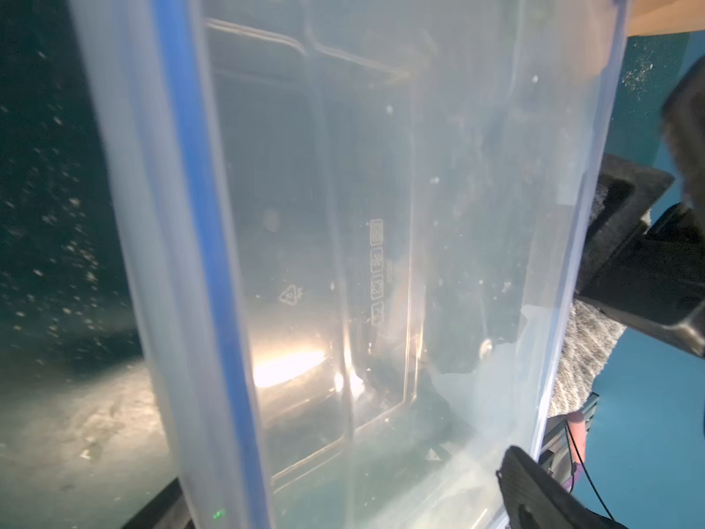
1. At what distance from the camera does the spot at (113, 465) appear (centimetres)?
around 11.6 centimetres
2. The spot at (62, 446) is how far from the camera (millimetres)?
around 106 millimetres
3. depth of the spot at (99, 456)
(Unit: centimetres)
around 11.3 centimetres
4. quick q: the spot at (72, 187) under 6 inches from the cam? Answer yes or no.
yes
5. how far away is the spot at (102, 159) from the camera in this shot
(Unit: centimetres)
around 10.1 centimetres
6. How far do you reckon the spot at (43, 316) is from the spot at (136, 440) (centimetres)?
around 5.7 centimetres
